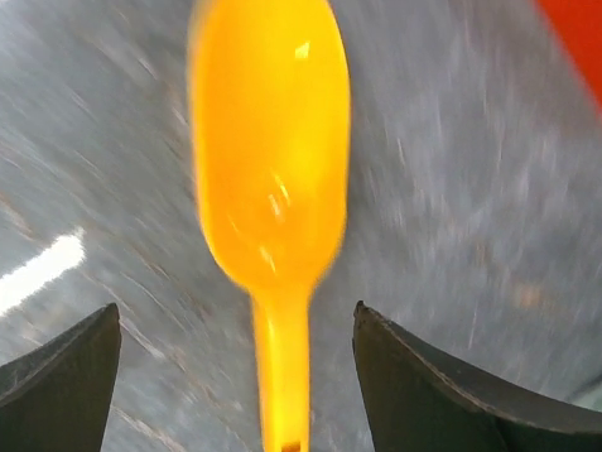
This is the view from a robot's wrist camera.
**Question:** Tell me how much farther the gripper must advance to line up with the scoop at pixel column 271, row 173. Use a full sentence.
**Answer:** Moving straight along its axis, the tool tip reaches the level of the scoop at pixel column 271, row 173 after 7.1 centimeters.

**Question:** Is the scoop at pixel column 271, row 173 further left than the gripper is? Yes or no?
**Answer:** No.

